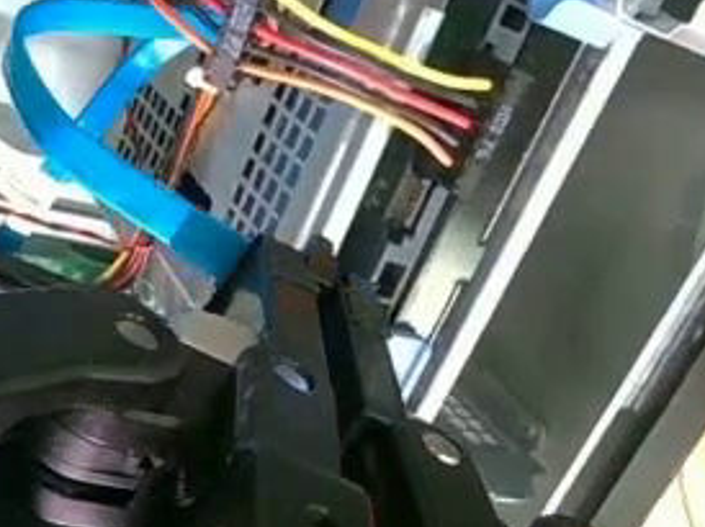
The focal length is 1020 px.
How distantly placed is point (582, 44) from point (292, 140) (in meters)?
0.063

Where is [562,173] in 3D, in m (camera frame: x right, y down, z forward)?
(0.042, -0.018, 0.216)

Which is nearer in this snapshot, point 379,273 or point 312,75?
point 312,75

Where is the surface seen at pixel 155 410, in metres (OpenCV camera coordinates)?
(-0.022, 0.016, 0.112)

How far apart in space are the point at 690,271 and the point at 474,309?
0.161 feet

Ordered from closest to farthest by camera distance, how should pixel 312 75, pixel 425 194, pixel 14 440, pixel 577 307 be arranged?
pixel 14 440, pixel 312 75, pixel 425 194, pixel 577 307

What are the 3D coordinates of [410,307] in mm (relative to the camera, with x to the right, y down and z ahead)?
(12, 9, 217)

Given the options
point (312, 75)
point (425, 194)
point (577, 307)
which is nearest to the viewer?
point (312, 75)

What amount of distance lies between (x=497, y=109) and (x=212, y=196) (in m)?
0.088

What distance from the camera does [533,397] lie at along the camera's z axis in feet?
0.948

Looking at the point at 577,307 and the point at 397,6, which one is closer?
the point at 397,6

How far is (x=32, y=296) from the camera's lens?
108 millimetres

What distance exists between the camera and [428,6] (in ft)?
0.643

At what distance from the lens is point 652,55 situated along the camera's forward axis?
0.273 metres

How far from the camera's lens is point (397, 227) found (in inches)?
8.20

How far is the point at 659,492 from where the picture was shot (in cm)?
25.1

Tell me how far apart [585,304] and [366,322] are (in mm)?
135

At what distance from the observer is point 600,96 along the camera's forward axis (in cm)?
21.1

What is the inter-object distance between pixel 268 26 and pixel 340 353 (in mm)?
64

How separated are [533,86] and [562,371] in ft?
0.330

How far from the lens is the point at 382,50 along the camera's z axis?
18.3 cm

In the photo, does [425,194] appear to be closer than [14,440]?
No

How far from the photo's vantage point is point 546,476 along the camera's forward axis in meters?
0.254
